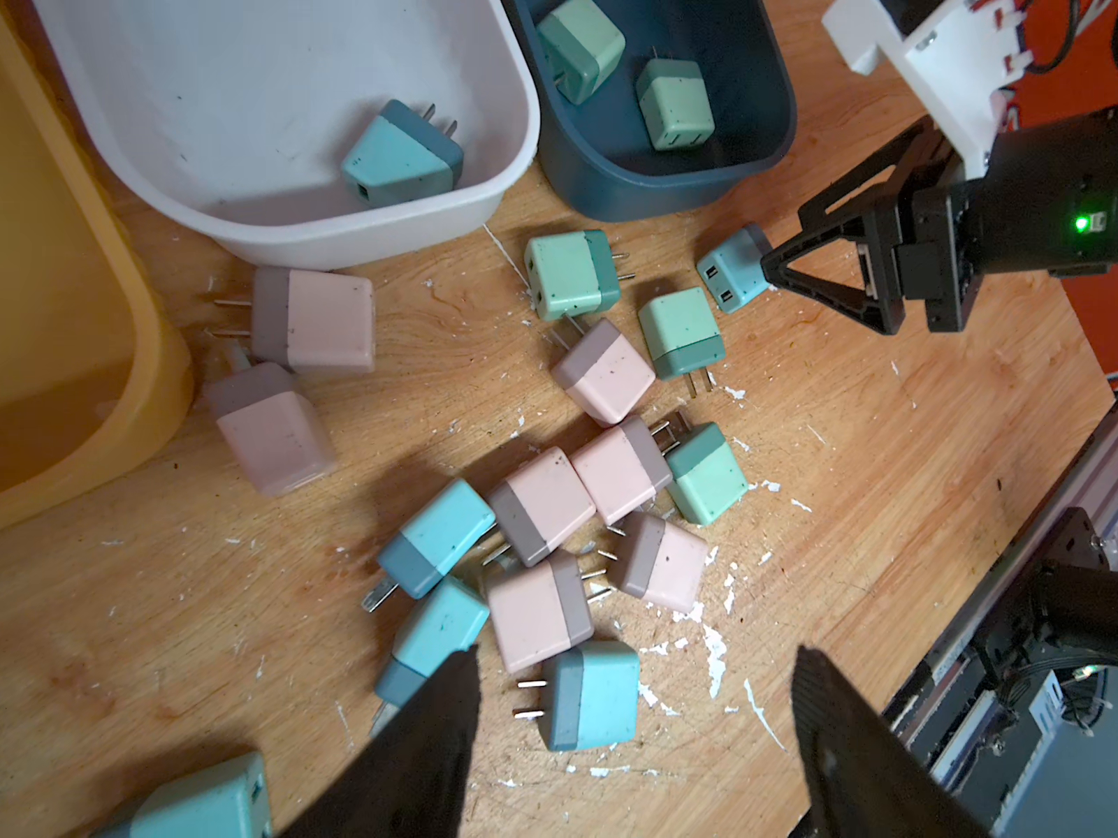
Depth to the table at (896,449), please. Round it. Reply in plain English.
The camera is separated from the table by 38 centimetres.
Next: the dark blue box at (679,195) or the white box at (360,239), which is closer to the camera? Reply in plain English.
Checking the dark blue box at (679,195) against the white box at (360,239), the one with less depth is the white box.
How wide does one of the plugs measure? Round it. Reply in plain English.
Side to side, the width of one of the plugs is about 4 centimetres.
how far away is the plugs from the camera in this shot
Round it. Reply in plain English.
Relative to the camera, the plugs sit at a depth of 23 centimetres.
